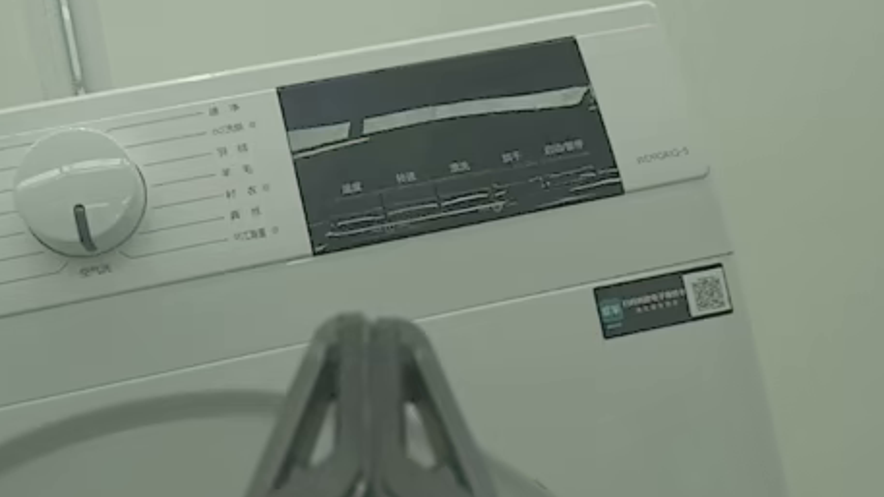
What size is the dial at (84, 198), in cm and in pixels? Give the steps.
True size ~ 5.2 cm
Edge pixels: (32, 146), (127, 241)
Apparent size = sqrt((127 - 32)**2 + (241 - 146)**2) = 134 px
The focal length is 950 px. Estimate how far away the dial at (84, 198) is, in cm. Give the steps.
Distance = focal length * true size / apparent size = 950 * 5.2 / 134 = 36.9 cm
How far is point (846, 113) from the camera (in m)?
0.96
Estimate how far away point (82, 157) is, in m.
0.36
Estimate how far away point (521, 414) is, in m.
0.38
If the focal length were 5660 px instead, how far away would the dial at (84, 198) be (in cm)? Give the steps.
Distance = focal length * true size / apparent size = 5660 * 5.2 / 134 = 219.6 cm
